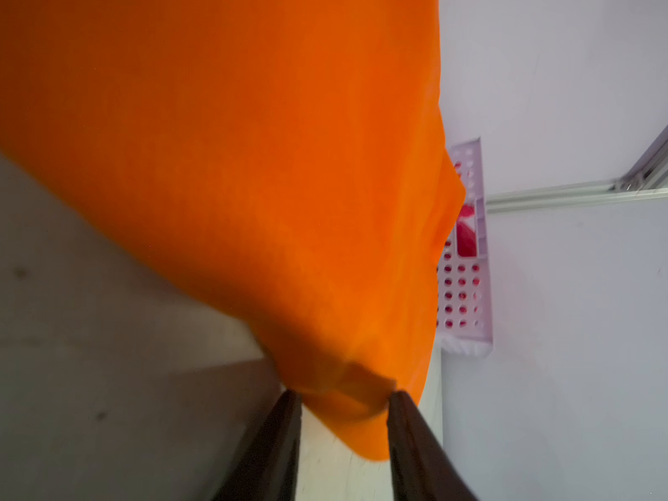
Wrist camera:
What's the depth of point x=389, y=482 in this frame?
A. 21 cm
B. 42 cm

A

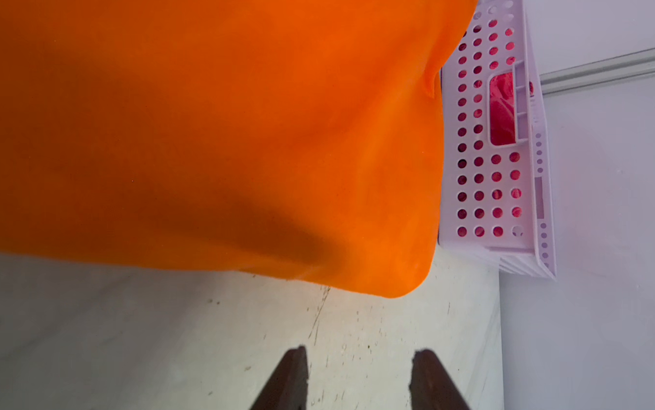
What's the depth of point x=613, y=150 in this frame?
A. 22 cm
B. 47 cm
C. 100 cm
D. 210 cm

B

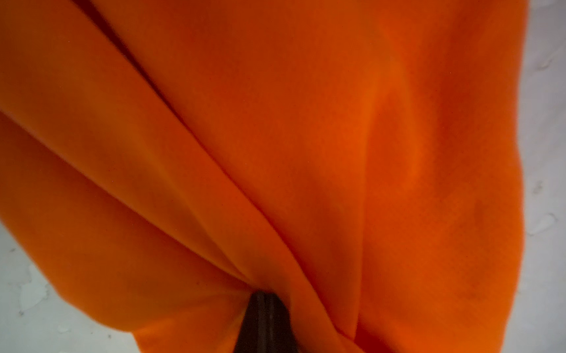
What's the depth of point x=438, y=289 in this frame?
A. 14 cm
B. 8 cm

B

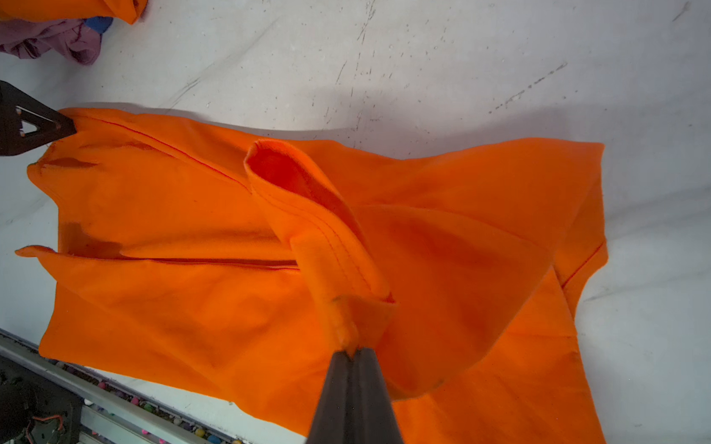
What's the depth of point x=353, y=422 in this frame?
A. 14 cm
B. 4 cm
C. 7 cm
D. 25 cm

C

